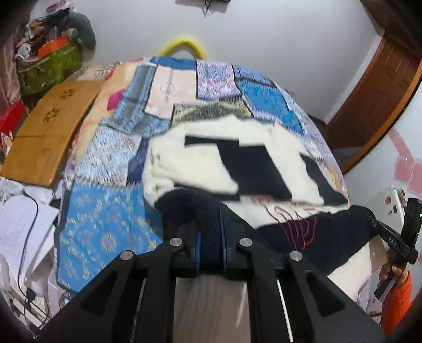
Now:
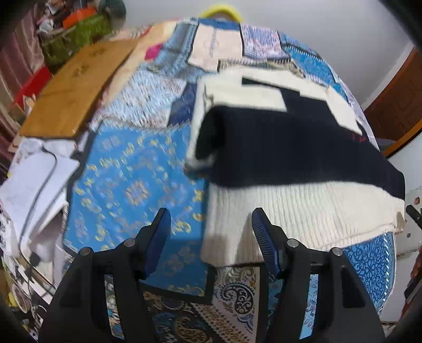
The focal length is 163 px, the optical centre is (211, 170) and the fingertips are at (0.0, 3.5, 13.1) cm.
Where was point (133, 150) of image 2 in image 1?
[101, 206]
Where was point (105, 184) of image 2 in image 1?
[84, 234]
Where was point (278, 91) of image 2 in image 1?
[216, 147]
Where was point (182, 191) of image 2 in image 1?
[140, 242]
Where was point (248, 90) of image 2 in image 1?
[189, 151]
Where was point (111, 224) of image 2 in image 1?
[93, 266]
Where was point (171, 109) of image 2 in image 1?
[128, 168]
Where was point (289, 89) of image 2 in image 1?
[229, 140]
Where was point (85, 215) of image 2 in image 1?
[72, 260]
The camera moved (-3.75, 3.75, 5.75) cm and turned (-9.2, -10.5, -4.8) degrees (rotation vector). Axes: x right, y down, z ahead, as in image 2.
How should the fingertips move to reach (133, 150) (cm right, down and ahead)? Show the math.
In image 1: (101, 206)
Lens distortion: too large to triangulate
Depth by eye ≈ 21.1 cm
Right of the camera ≈ -11.1 cm
Down from the camera ≈ -2.8 cm
Offset = (right, down, depth) − fingertips = (-11.1, -2.8, 21.1) − (0.0, 3.5, 13.1) = (-11.1, -6.3, 8.0) cm
If I closed now, would that point be between the fingertips? no
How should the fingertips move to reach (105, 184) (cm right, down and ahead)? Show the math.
In image 1: (84, 234)
Lens distortion: too large to triangulate
Depth by eye ≈ 18.0 cm
Right of the camera ≈ -13.9 cm
Down from the camera ≈ 1.9 cm
Offset = (right, down, depth) − fingertips = (-13.9, 1.9, 18.0) − (0.0, 3.5, 13.1) = (-13.9, -1.6, 4.9) cm
If I closed now, would that point be between the fingertips? no
